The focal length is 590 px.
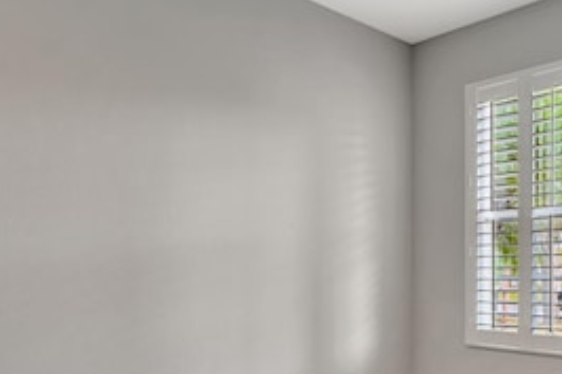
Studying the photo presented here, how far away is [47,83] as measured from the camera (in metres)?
2.92

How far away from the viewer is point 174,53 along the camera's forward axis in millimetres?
3306

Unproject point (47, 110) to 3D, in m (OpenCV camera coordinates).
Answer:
(-0.96, -0.30, 2.90)

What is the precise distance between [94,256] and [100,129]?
0.58 m

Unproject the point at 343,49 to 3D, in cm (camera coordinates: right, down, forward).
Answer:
(44, -87, 404)

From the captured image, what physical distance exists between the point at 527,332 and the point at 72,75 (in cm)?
278

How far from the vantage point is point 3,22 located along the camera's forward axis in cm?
285

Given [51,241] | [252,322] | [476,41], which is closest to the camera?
[51,241]

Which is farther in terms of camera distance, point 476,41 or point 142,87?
point 476,41

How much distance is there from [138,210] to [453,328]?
7.14ft

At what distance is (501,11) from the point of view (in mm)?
3798

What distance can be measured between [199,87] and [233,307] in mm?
1173

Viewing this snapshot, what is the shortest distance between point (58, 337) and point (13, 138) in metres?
0.86

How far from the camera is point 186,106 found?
3.31m

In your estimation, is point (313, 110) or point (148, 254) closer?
point (148, 254)

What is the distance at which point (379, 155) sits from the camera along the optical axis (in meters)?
4.14

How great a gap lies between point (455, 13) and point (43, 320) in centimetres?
296

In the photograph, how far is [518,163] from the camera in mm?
3576

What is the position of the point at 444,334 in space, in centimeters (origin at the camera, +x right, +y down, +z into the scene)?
(115, 103, 392)

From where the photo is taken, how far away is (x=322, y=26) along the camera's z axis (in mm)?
3953

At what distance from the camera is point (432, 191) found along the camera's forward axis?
4167mm

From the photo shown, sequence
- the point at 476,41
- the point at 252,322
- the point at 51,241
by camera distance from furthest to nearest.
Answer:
the point at 476,41
the point at 252,322
the point at 51,241

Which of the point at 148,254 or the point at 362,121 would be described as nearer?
the point at 148,254
